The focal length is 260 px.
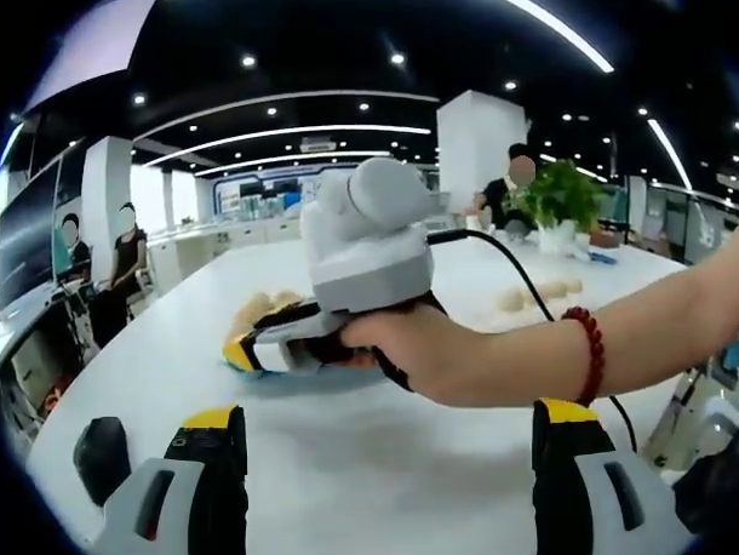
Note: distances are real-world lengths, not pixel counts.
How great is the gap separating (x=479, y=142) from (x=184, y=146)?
232.17 inches

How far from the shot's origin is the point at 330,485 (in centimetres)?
12.2

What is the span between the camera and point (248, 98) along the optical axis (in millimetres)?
3008

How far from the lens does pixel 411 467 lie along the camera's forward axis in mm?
134

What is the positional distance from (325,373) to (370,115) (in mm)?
5516

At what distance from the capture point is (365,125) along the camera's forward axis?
4.909 m

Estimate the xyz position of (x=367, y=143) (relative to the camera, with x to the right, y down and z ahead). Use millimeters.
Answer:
(-77, -3198, 5561)

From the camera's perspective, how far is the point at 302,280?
1.790 ft

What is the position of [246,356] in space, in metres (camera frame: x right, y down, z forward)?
(-0.093, 0.058, 0.170)

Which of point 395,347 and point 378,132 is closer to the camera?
point 395,347

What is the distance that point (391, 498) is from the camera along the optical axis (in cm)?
11.2

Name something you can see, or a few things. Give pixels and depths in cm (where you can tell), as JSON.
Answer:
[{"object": "blue egg tray", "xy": [270, 373]}, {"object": "black mouse", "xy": [99, 456]}, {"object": "white table", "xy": [387, 456], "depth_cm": 14.5}, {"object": "potted plant", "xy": [563, 199], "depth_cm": 61.1}]

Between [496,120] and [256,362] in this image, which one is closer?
[256,362]

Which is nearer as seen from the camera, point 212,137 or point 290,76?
point 290,76

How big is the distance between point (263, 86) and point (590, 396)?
4334 mm

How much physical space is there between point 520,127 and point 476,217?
3.255m

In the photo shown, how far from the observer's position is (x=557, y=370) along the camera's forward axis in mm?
109

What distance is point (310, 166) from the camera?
18.186 ft
